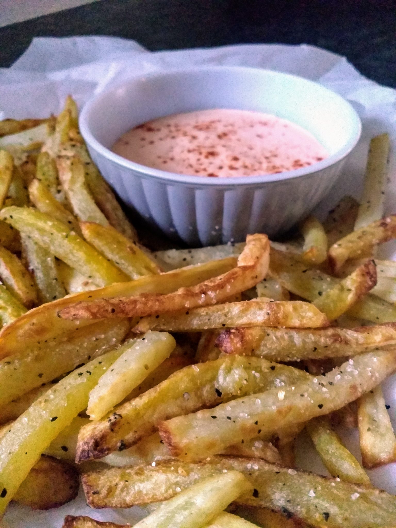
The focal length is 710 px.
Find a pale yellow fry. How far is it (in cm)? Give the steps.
Location: (374, 182)
Endpoints: (366, 225), (383, 133)
Size in pixels = √((383 − 366)² + (225 − 133)²) = 94 px
Real size ≈ 3.1 cm
Depth = focal length × real size / size in pixels = 710 × 3.1 / 94 = 23.4 cm
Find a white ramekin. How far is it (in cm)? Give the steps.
Location: (219, 195)
Endpoints: (88, 147), (348, 153)
Size in pixels = √((348 − 88)² + (153 − 147)²) = 260 px
Real size ≈ 8.9 cm
Depth = focal length × real size / size in pixels = 710 × 8.9 / 260 = 24.3 cm
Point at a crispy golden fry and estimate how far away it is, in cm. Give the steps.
Location: (182, 400)
Endpoints: (78, 444), (300, 370)
Size in pixels = √((300 − 78)² + (444 − 370)²) = 234 px
Real size ≈ 5.7 cm
Depth = focal length × real size / size in pixels = 710 × 5.7 / 234 = 17.3 cm
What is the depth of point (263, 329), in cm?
18.0
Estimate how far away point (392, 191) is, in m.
0.246
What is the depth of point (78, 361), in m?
0.182
